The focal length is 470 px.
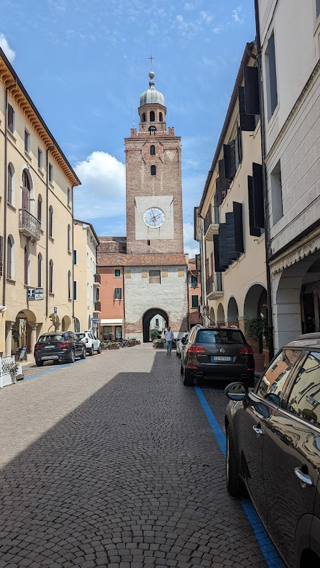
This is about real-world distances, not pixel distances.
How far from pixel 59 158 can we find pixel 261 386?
31.0 m

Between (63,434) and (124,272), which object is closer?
(63,434)

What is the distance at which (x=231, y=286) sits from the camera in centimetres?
2094

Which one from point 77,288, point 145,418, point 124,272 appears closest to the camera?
point 145,418

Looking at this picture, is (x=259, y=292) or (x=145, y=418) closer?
(x=145, y=418)

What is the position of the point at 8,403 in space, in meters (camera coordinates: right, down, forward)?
(-3.26, 2.57, 10.12)

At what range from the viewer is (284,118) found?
11.5 metres

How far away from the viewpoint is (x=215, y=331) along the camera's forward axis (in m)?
11.9

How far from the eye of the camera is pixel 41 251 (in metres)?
27.8

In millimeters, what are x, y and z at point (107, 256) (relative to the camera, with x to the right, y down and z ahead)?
(-6538, -3372, 58000)

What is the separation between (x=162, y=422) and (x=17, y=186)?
18.9 metres

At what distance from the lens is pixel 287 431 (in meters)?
2.49

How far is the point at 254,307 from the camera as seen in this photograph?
17672 mm

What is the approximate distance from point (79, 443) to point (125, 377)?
29.1ft

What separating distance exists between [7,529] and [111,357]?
74.5ft

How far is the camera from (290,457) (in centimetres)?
231

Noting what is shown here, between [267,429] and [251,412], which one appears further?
[251,412]

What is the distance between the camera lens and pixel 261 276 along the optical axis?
1443cm

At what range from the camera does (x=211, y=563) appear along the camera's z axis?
2979mm

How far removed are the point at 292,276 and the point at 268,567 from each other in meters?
9.49

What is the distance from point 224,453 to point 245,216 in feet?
41.3

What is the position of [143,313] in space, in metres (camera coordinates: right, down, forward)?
(-2.00, 3.45, 55.25)

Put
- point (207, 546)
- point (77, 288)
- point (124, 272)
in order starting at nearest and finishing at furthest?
point (207, 546) < point (77, 288) < point (124, 272)
